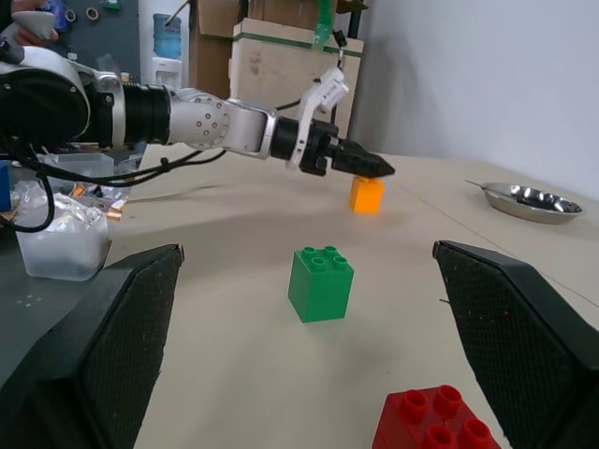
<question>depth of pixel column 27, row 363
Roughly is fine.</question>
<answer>0.06 meters</answer>
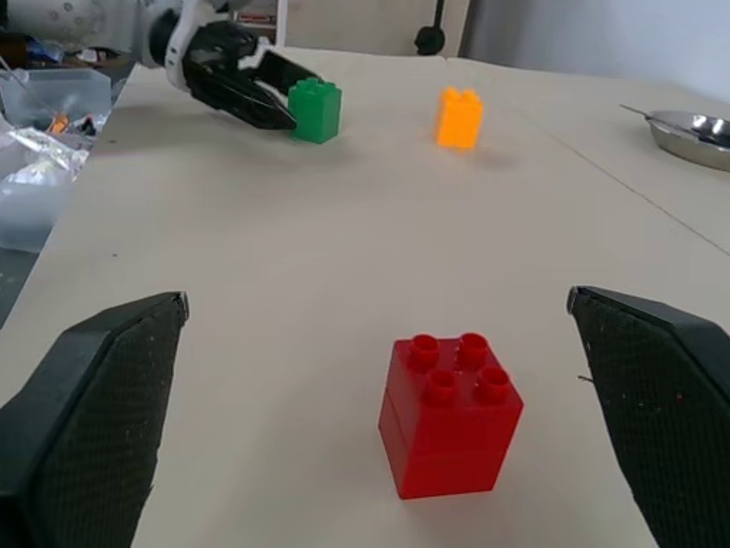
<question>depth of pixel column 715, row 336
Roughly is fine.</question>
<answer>0.08 meters</answer>
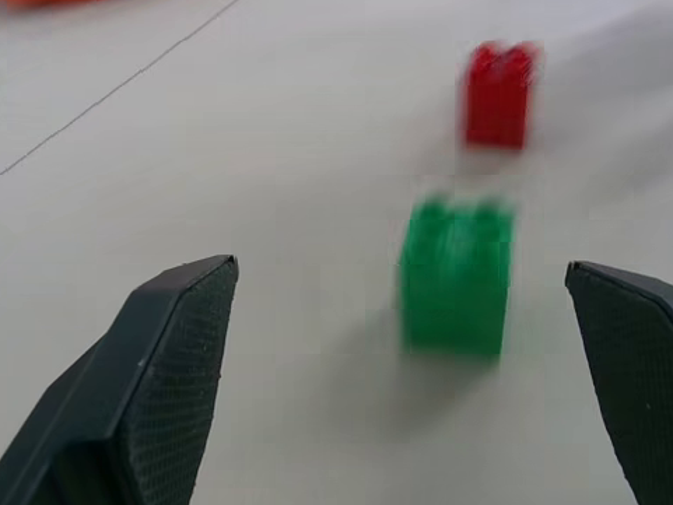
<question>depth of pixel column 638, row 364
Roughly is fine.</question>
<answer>0.08 meters</answer>
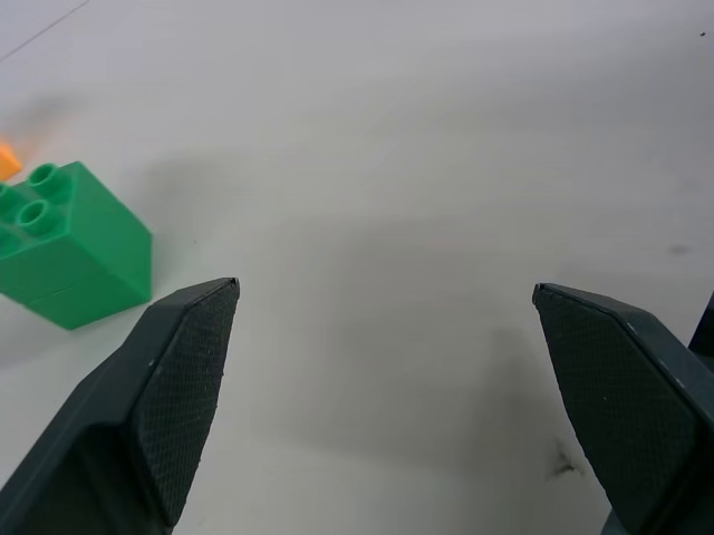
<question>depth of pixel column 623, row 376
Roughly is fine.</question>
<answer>0.07 meters</answer>
